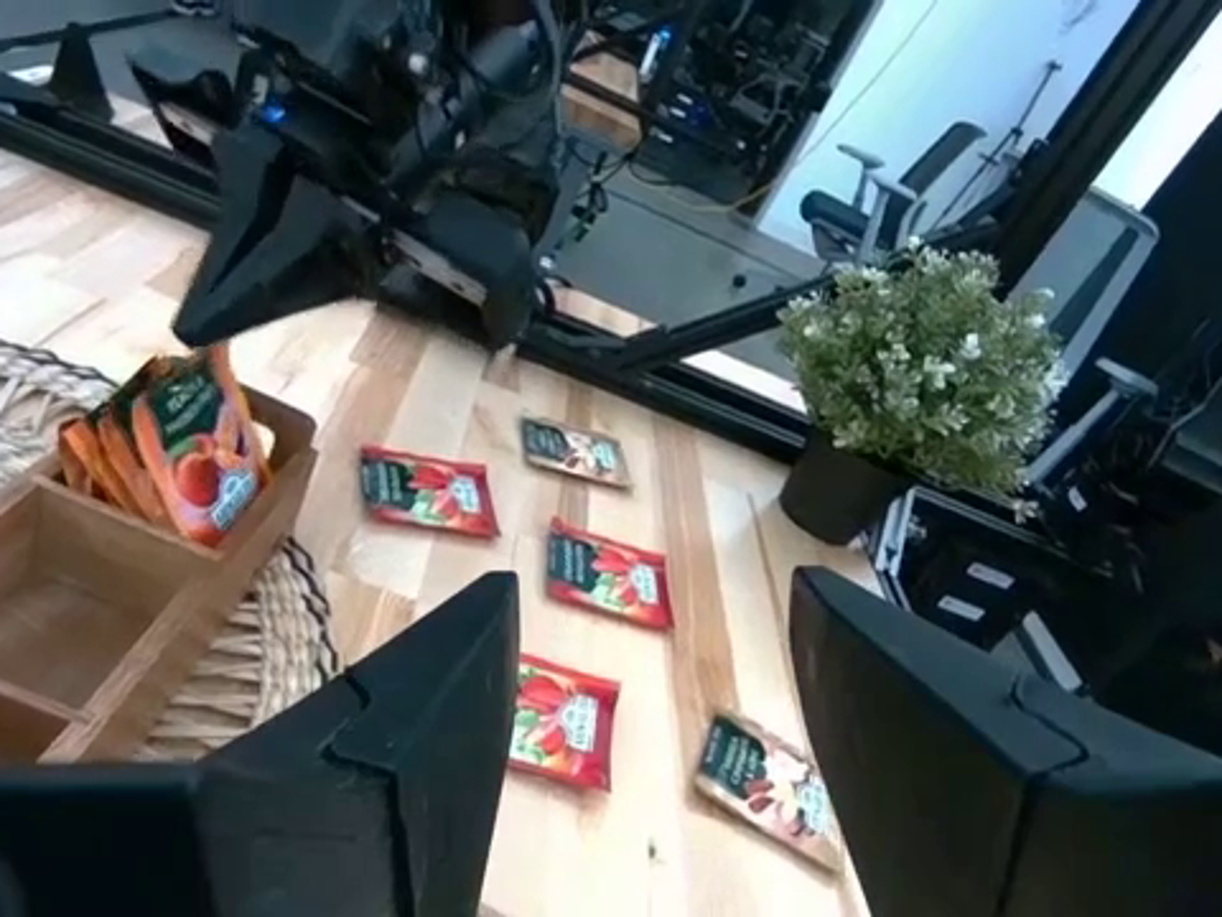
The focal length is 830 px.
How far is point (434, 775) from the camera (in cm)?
6.9
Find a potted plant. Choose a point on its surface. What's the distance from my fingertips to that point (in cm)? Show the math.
Where the fingertips would meet: pixel (661, 611), depth ≈ 11.0 cm
Potted plant: pixel (922, 355), depth ≈ 51.6 cm
Forward = object depth − fingertip depth = 51.6 − 11.0 = 40.6 cm
Right of the fingertips ≈ 20.2 cm
Down from the fingertips ≈ -8.9 cm
Total distance = √(forward² + right² + down²) = √(40.6² + 20.2² + (-8.9)²) = 46.2 cm
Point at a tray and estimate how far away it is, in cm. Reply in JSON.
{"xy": [11, 650], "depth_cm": 28.2}
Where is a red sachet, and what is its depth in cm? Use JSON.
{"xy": [566, 699], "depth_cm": 37.9}
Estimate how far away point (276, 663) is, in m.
0.331
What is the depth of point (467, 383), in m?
0.590
